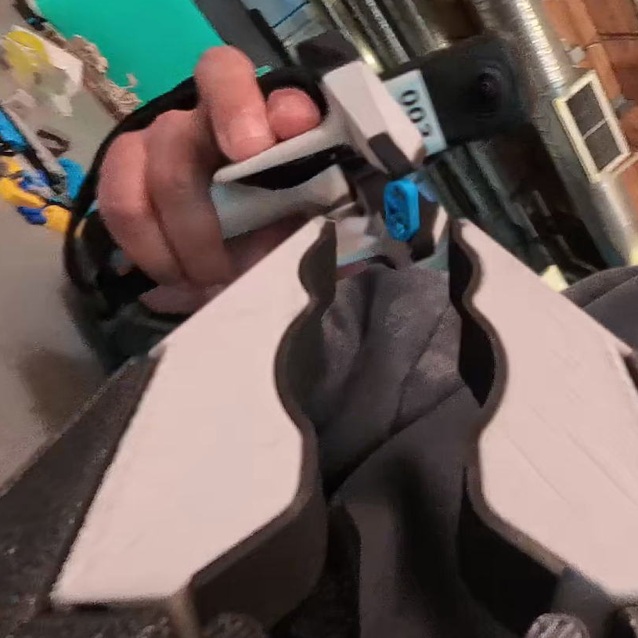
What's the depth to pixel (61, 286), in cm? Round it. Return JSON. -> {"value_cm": 41}
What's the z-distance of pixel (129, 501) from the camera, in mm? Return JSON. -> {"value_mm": 77}
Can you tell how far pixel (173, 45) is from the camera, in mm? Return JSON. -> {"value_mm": 1389}
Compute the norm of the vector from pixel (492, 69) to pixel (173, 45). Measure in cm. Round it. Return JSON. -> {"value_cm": 128}
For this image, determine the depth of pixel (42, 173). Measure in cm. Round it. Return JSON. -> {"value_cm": 52}
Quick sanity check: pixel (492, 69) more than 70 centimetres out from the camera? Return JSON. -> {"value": false}
